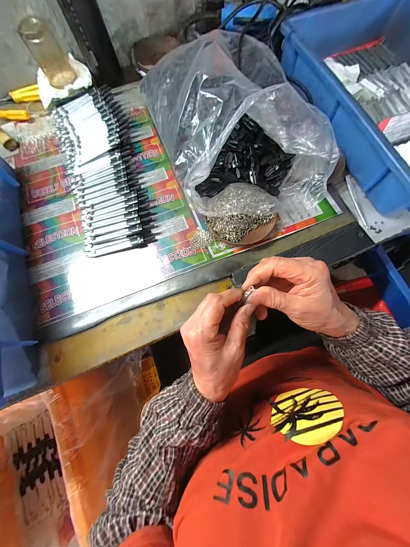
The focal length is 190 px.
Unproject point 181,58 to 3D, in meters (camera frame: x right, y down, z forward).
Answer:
(-0.037, -0.337, 0.302)

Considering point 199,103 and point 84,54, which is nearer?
point 199,103

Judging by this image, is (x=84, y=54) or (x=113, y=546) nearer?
(x=113, y=546)

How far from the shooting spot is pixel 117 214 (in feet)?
1.067

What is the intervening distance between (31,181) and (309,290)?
1.677 ft

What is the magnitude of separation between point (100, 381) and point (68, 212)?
0.414 meters

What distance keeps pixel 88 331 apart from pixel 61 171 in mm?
314

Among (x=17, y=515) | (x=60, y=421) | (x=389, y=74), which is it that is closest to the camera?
(x=60, y=421)

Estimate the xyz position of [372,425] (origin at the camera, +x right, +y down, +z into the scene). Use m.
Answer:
(0.153, 0.138, 0.175)

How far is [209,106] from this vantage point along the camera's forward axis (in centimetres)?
25.5

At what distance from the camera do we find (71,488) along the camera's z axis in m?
0.327

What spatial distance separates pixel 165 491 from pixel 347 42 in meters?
0.876

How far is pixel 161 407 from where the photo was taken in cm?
22.1

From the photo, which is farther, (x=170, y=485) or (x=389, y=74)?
(x=389, y=74)

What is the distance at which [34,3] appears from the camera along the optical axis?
0.341m

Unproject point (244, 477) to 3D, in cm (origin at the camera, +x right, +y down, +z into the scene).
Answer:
(3.7, 19.3, 18.2)

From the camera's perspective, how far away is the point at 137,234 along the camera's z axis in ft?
1.056

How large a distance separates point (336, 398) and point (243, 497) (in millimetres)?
138

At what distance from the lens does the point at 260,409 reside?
0.252 m

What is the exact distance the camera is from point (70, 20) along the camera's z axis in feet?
1.129

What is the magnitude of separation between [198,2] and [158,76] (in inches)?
10.98

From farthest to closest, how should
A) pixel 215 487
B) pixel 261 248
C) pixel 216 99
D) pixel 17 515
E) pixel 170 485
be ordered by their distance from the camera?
pixel 17 515 → pixel 261 248 → pixel 216 99 → pixel 170 485 → pixel 215 487

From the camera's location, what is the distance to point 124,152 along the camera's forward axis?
0.358 m
